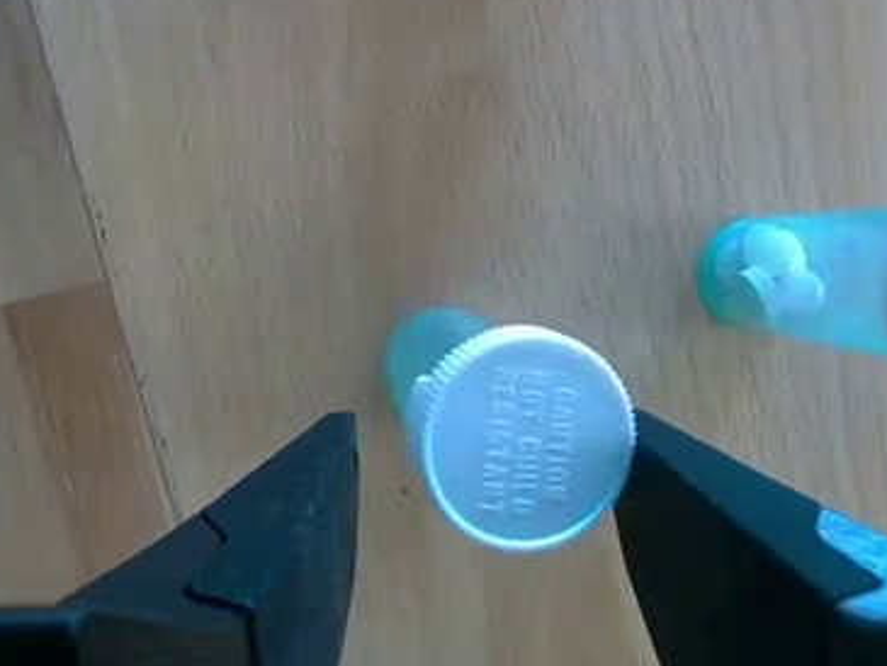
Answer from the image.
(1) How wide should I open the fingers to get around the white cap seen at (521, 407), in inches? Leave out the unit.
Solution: 1.0
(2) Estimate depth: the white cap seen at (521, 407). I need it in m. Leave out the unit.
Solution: 0.091
